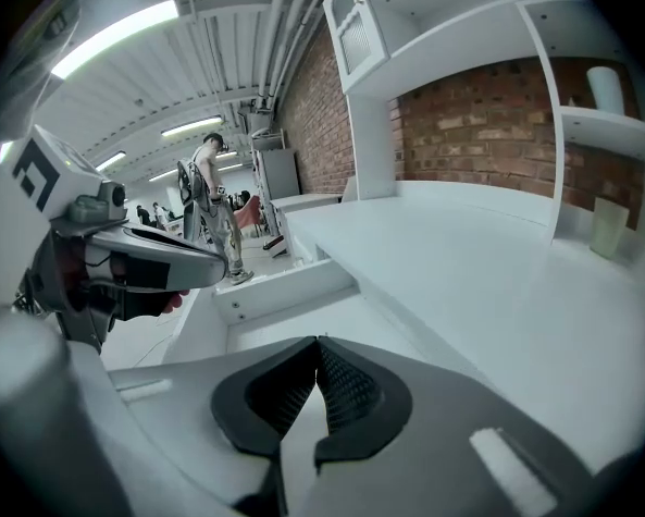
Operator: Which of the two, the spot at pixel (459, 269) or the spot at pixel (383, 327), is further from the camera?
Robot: the spot at pixel (383, 327)
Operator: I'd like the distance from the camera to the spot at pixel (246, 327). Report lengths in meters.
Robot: 0.298 meters
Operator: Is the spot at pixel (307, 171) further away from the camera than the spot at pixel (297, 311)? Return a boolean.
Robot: true
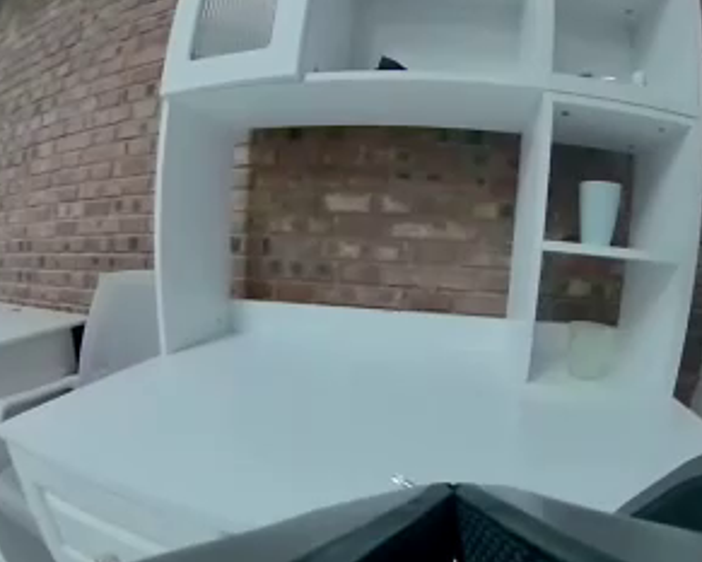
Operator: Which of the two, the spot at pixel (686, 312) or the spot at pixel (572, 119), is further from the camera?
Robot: the spot at pixel (572, 119)
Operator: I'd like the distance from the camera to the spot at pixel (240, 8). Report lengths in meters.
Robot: 0.646 meters
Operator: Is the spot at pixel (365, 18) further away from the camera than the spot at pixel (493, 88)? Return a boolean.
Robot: true
